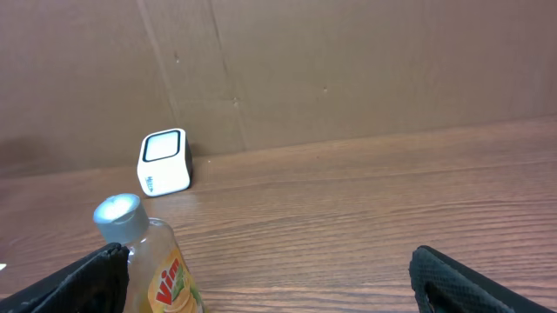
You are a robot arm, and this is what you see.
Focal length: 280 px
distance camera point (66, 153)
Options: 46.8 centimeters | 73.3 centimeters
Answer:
73.3 centimeters
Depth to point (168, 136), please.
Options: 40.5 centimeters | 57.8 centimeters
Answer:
57.8 centimeters
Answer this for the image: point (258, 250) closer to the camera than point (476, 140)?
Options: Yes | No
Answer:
Yes
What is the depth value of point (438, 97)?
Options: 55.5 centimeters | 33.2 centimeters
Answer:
55.5 centimeters
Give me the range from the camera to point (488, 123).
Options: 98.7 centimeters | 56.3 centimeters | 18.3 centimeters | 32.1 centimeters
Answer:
56.3 centimeters
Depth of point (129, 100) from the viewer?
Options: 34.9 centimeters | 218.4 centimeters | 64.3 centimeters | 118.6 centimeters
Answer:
64.3 centimeters
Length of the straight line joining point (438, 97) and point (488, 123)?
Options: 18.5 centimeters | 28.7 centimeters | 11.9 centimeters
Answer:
11.9 centimeters
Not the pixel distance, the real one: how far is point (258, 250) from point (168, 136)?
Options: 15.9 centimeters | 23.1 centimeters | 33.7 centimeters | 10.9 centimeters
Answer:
33.7 centimeters
